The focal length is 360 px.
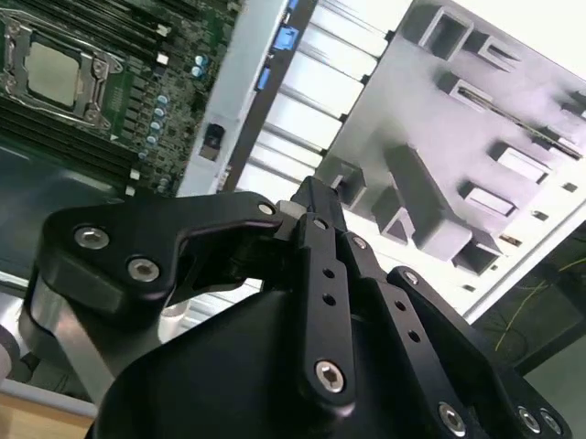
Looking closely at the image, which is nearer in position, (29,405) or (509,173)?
(509,173)

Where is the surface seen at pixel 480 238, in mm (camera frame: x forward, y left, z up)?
(373, -195, -22)

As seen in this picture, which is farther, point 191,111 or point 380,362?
point 191,111

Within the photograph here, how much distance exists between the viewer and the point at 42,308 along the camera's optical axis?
0.076m

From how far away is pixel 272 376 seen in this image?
68 mm

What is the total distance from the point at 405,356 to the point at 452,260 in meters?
0.346

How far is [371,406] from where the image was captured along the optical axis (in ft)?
0.231

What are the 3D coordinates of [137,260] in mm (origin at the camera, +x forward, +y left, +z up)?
(75, 32, -9)

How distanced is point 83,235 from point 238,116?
0.118 metres

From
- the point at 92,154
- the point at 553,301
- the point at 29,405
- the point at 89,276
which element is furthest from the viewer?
the point at 553,301

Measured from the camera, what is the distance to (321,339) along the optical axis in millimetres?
72

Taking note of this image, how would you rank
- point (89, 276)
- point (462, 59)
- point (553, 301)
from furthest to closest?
1. point (553, 301)
2. point (462, 59)
3. point (89, 276)

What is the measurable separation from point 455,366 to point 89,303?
9.4 centimetres

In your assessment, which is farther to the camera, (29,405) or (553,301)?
(553,301)

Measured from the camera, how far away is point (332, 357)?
0.069m

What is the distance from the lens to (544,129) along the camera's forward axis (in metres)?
0.335

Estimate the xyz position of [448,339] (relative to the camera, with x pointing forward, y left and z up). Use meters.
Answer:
(0.104, -0.045, -0.035)

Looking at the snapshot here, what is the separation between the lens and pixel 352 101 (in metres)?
0.336

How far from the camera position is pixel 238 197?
0.116 meters

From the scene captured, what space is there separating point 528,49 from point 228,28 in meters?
0.252

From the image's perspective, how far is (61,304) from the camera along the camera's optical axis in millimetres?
72

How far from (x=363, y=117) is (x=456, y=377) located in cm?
27.7

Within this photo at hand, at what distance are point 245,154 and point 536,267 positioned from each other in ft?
4.803
